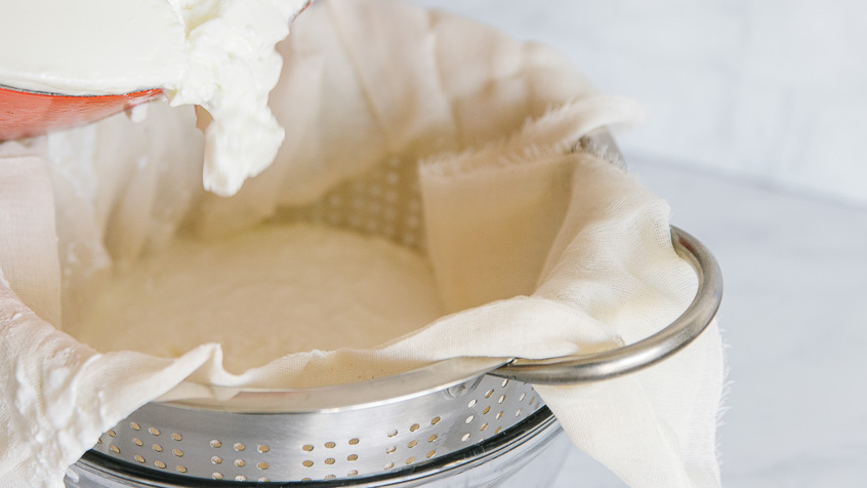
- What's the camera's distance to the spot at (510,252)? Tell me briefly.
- Looks like 69.0 centimeters.
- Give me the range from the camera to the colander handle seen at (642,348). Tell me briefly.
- 53.3 centimeters.
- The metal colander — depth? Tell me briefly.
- 53.7 centimeters from the camera.
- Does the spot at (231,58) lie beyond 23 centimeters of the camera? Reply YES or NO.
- YES
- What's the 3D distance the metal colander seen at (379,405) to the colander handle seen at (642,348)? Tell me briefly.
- They're about 8.4 centimeters apart.
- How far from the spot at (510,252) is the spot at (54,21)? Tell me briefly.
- Just about 23.9 centimeters.
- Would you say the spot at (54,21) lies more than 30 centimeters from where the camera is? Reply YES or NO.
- YES
